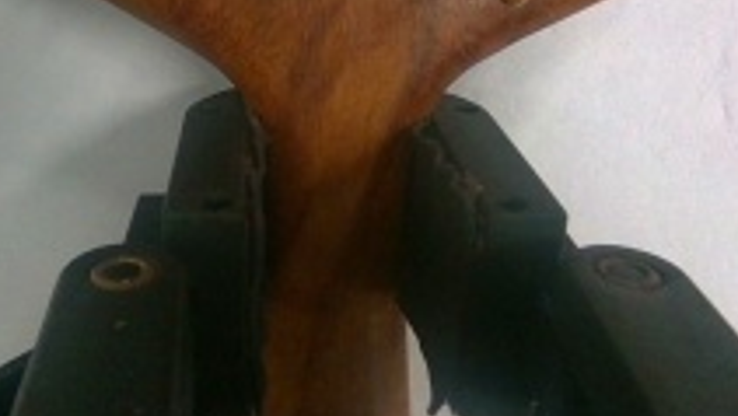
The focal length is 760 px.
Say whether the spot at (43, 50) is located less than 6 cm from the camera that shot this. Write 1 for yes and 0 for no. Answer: 0
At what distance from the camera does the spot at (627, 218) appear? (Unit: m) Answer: 0.115 m
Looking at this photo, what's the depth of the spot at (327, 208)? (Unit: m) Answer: 0.086 m
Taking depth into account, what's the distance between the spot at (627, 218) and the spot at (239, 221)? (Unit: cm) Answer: 6.7 cm
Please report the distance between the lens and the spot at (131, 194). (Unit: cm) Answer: 10.4 cm
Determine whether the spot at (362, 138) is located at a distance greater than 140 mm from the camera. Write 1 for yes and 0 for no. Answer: 0
